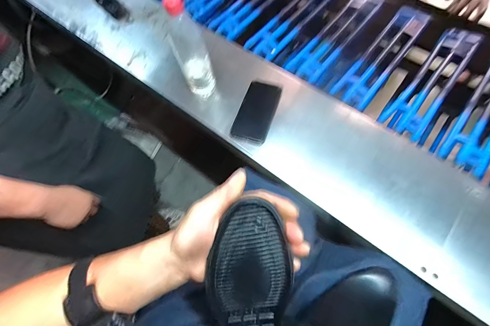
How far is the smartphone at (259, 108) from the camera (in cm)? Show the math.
Edge pixels: (267, 82), (245, 140)
Physical size across the view ≈ 14.1 cm
Size in pixels = √((267 − 245)² + (140 − 82)²) = 62 px
Focal length ≈ 260 px
Distance = focal length × physical size ÷ size in pixels = 260 × 14.1 ÷ 62 = 59.1 cm
